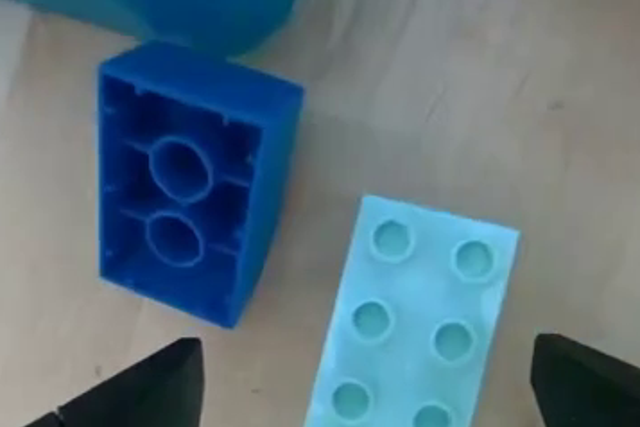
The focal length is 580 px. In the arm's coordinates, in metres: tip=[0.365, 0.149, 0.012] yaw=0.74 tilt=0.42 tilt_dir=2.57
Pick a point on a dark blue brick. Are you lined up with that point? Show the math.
Dark blue brick: at (189, 182)
Going straight down, the gripper lands at: (365, 352)
Error right in the image ≈ -0.032 m
Error up in the image ≈ 0.032 m
Image right, in the arm's axes = (cos(yaw), sin(yaw)) = (cos(0.74), sin(0.74)) = (0.738, 0.674)
Image up, in the arm's axes = (-sin(yaw), cos(yaw)) = (-0.674, 0.738)
Move = error right × image right + error up × image up = -0.032 × (0.738, 0.674) + 0.032 × (-0.674, 0.738) = (-0.045, 0.002) m
Target = tip + move = (0.365, 0.149) + (-0.045, 0.002) = (0.320, 0.151) m
Distance to move = √((-0.045)² + 0.002²) = 0.045 m
Lined up (within 0.02 m)? 0.045 ≥ 0.02, so no
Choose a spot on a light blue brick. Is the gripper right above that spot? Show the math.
Light blue brick: at (409, 366)
Going straight down, the gripper lands at: (365, 352)
Error right in the image ≈ 0.009 m
Error up in the image ≈ -0.003 m
Image right, in the arm's axes = (cos(yaw), sin(yaw)) = (cos(0.74), sin(0.74)) = (0.738, 0.674)
Image up, in the arm's axes = (-sin(yaw), cos(yaw)) = (-0.674, 0.738)
Move = error right × image right + error up × image up = 0.009 × (0.738, 0.674) + (-0.003) × (-0.674, 0.738) = (0.009, 0.004) m
Target = tip + move = (0.365, 0.149) + (0.009, 0.004) = (0.374, 0.153) m
Distance to move = √(0.009² + 0.004²) = 0.010 m
Lined up (within 0.02 m)? 0.010 < 0.02, so yes
